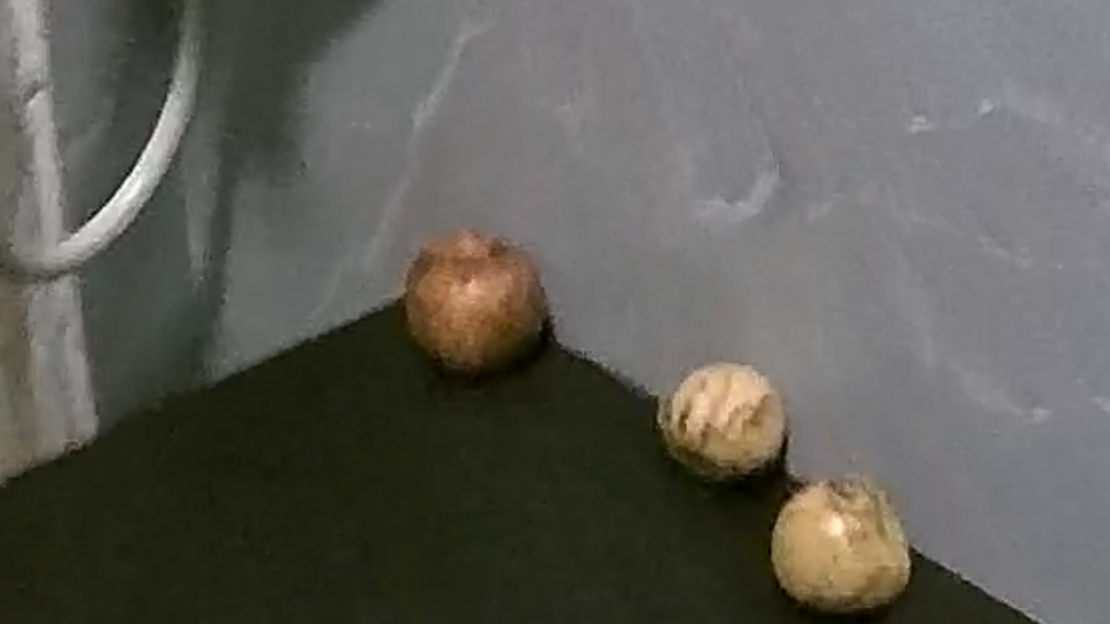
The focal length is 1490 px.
To widen the gap between the reddish-brown fruit at [472, 303] and the larger pale fruit at [840, 548] by nudging only the larger pale fruit at [840, 548], which side of the larger pale fruit at [840, 548] do you touch, right or left, in the camera's view? Left
The arm nudges the larger pale fruit at [840, 548] directly toward the reddish-brown fruit at [472, 303]. In which image direction does the larger pale fruit at [840, 548] move, left or right? Left
